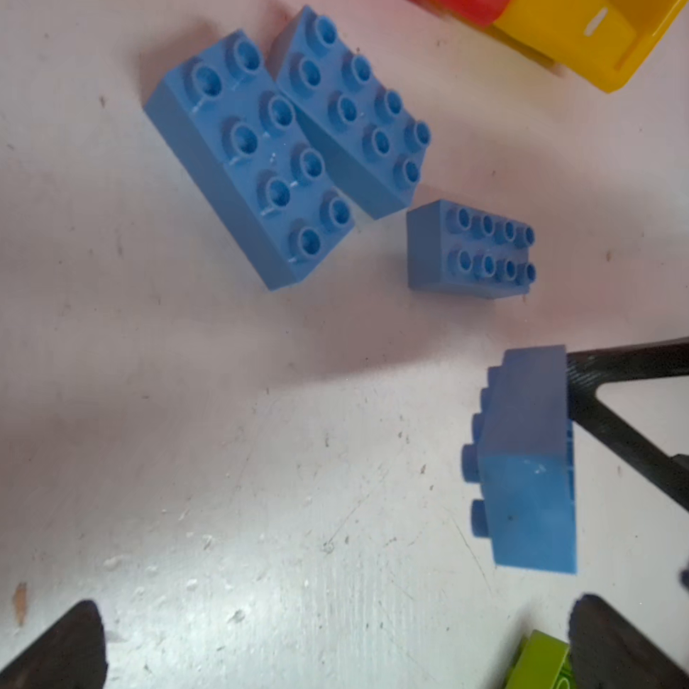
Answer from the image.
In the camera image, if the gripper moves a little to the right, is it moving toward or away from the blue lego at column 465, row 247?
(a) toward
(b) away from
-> a
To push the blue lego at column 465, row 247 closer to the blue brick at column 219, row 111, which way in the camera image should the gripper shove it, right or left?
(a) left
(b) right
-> a
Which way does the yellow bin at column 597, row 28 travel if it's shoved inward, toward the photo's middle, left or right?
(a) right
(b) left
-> b
